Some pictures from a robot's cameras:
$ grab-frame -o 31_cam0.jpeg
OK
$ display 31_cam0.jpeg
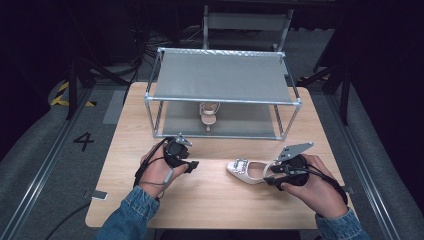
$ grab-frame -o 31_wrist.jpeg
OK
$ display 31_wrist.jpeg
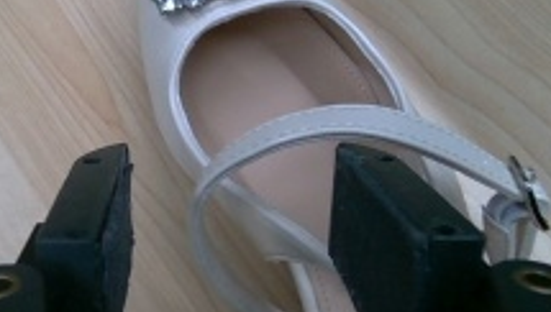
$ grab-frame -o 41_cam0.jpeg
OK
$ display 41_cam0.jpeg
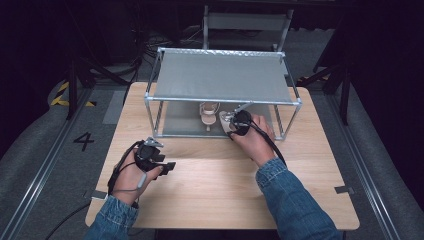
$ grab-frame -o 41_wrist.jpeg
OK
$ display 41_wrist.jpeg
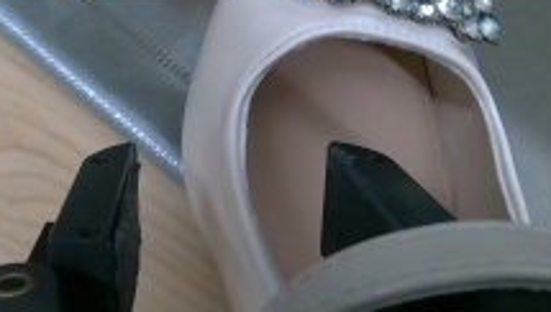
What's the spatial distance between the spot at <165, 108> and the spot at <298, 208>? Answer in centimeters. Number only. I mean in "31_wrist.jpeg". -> 6.2
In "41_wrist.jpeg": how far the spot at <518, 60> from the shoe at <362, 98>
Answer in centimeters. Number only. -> 6.2
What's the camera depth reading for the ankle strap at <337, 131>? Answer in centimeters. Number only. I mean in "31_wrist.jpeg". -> 11.6
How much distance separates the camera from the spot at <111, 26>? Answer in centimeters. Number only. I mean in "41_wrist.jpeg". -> 16.8
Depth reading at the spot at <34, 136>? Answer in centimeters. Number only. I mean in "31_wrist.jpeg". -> 19.6
